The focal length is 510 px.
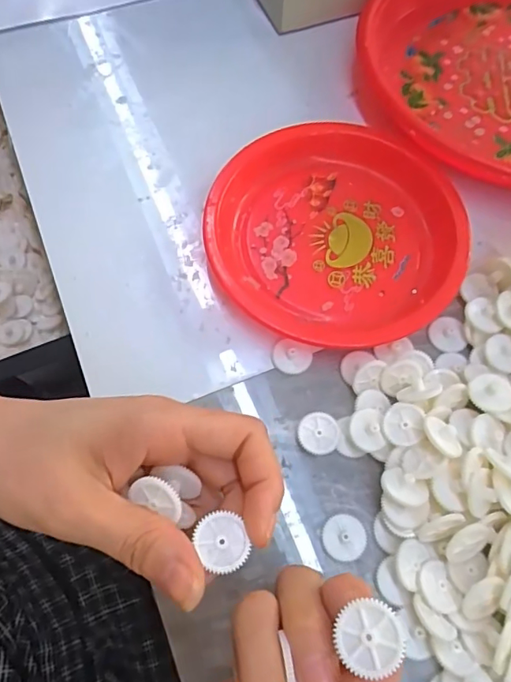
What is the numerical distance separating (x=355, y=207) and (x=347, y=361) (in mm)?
104

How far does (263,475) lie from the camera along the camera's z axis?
195mm

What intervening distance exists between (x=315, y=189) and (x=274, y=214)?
0.107ft

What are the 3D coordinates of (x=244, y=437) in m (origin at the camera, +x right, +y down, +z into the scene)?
(-0.004, 0.038, 0.200)

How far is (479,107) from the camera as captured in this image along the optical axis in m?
0.351

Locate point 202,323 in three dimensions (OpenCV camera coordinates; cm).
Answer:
(-3.1, -1.0, 29.7)

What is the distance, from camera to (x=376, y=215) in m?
0.323

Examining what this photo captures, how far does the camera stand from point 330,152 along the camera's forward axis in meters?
0.332

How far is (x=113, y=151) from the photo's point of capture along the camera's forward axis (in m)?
0.351

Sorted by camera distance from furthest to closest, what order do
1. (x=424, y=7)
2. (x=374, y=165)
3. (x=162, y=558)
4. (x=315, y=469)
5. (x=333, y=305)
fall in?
(x=424, y=7)
(x=374, y=165)
(x=333, y=305)
(x=315, y=469)
(x=162, y=558)

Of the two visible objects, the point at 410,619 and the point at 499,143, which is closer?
the point at 410,619

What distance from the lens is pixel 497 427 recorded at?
24.9 cm

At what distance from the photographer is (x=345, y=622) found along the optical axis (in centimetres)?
16.4

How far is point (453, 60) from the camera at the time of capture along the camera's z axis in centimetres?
37.2

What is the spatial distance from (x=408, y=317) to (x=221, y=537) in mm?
155

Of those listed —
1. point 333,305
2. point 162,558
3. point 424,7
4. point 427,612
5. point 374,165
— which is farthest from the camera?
point 424,7

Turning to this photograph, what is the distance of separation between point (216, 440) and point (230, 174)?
184mm

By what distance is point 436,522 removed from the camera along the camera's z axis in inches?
9.12

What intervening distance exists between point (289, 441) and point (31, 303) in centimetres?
29.2

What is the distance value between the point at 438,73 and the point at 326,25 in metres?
0.093

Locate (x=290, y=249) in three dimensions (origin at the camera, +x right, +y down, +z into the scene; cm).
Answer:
(2.1, -5.5, 31.1)

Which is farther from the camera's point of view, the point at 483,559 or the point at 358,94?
the point at 358,94

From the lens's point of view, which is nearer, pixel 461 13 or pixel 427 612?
pixel 427 612
